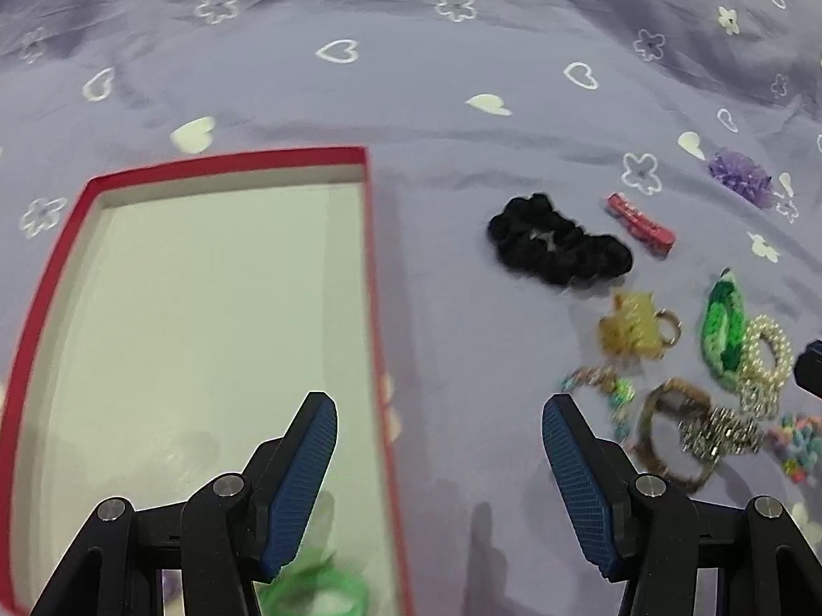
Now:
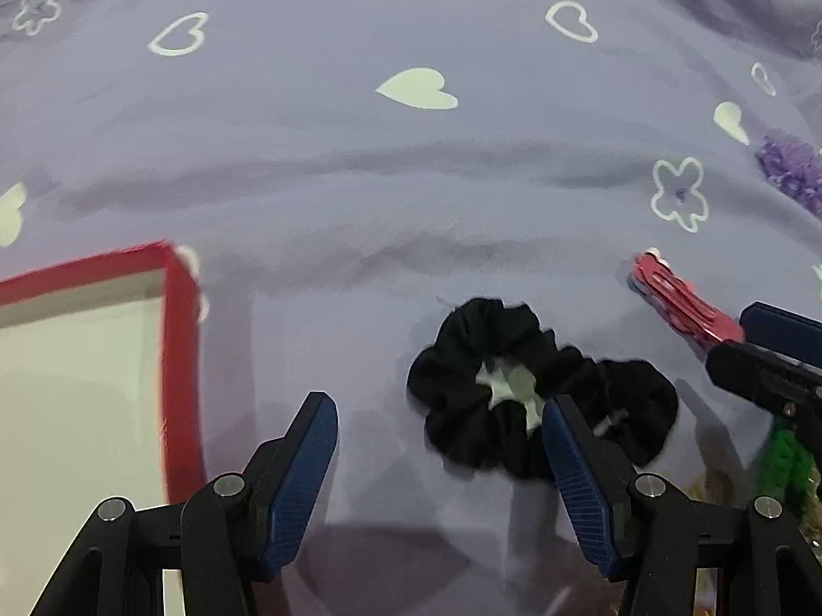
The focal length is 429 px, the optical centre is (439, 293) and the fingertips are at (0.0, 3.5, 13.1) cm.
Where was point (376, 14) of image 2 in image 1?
[461, 60]
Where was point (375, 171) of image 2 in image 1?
[463, 139]
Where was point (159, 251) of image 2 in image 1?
[357, 151]
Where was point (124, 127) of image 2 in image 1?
[303, 96]
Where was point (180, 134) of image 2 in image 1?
[347, 106]
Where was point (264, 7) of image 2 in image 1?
[392, 44]
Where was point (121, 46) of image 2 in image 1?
[291, 47]
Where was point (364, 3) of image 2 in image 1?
[454, 52]
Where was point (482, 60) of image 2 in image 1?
[525, 93]
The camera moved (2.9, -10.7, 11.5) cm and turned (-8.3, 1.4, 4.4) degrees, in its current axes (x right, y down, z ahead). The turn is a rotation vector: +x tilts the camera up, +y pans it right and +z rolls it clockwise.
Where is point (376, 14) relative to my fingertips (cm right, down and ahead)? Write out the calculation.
Match in image 1: (461, 60)
Lens distortion: too large to triangulate
Estimated depth ≈ 19.8 cm
Right of the camera ≈ -3.4 cm
Down from the camera ≈ -15.3 cm
From the fingertips = (right, down, depth) − fingertips = (-3.4, -15.3, 19.8) − (0.0, 3.5, 13.1) = (-3.4, -18.8, 6.7) cm
Would the fingertips close on that exact spot? no
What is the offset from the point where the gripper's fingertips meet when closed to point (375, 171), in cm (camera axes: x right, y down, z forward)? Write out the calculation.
Match in image 1: (463, 139)
Lens distortion: too large to triangulate
Estimated depth ≈ 16.7 cm
Right of the camera ≈ -2.6 cm
Down from the camera ≈ -4.9 cm
From the fingertips = (right, down, depth) − fingertips = (-2.6, -4.9, 16.7) − (0.0, 3.5, 13.1) = (-2.6, -8.4, 3.6) cm
Would the fingertips close on that exact spot? no
